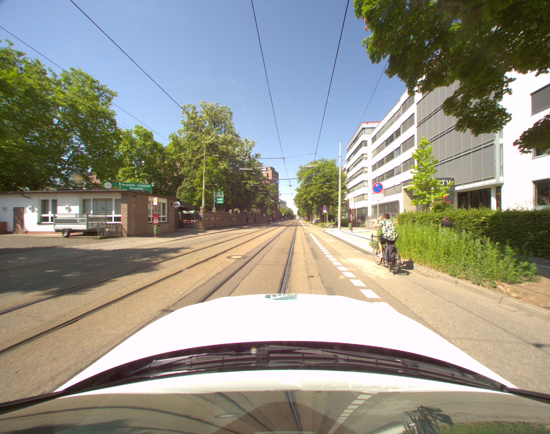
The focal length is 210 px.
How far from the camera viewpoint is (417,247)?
7115mm

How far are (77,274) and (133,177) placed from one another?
46061mm

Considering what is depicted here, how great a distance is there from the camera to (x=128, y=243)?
490 inches

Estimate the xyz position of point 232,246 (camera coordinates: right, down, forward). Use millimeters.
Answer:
(-2488, 1590, 10933)

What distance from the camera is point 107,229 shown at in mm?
14173

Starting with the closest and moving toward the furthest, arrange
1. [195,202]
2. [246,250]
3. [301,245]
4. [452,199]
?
[246,250] < [301,245] < [452,199] < [195,202]

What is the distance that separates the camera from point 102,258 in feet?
25.4

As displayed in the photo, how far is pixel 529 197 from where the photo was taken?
585 inches

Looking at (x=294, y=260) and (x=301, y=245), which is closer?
(x=294, y=260)

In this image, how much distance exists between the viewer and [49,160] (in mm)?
18381

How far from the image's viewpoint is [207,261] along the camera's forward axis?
7033mm

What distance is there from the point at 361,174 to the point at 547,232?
43534 millimetres

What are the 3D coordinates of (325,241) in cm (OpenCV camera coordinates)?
(301, 164, 1329)

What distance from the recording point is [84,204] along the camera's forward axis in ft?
51.9

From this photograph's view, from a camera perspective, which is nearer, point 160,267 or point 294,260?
point 160,267

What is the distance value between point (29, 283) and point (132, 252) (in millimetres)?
4434

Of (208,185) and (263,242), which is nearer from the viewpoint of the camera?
(263,242)

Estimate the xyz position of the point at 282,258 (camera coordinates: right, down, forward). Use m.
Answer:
(0.12, 1.56, 7.54)

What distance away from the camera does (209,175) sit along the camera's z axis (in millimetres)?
31308

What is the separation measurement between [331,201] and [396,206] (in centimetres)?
1147

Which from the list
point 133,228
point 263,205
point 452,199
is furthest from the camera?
point 263,205

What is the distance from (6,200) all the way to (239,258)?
71.8 feet

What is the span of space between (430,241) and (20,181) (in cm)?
4297
